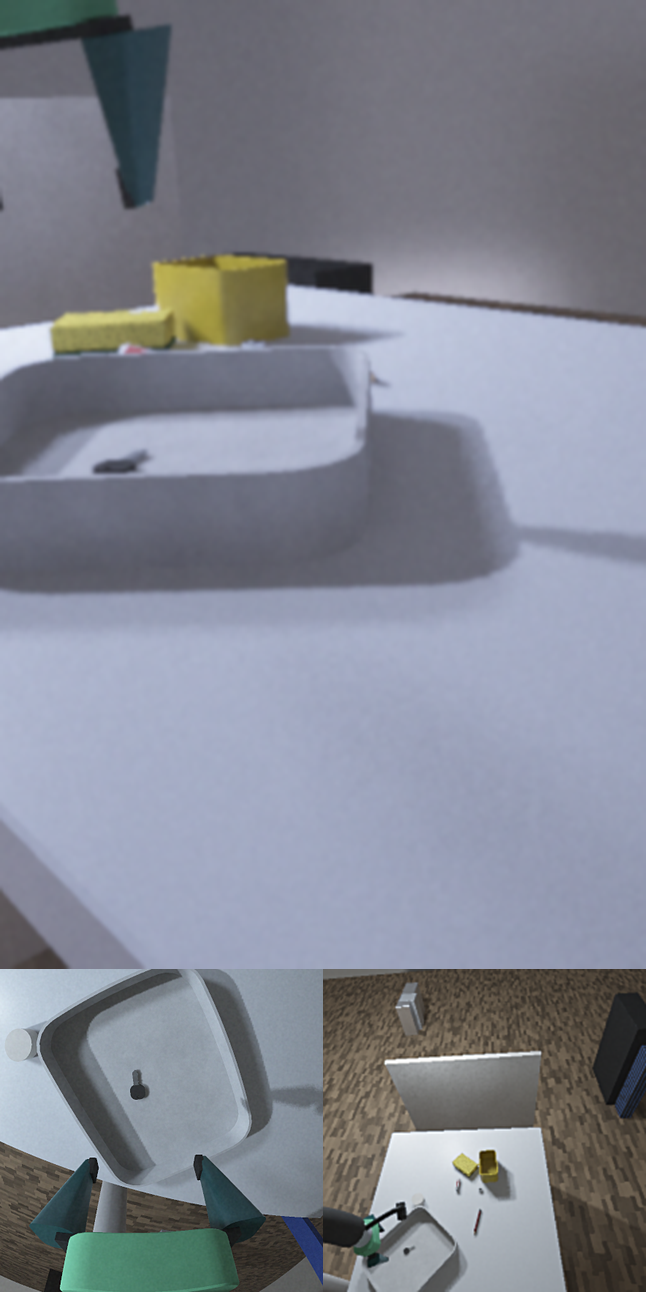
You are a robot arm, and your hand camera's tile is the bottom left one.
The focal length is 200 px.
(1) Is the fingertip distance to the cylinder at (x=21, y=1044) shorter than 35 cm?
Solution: Yes.
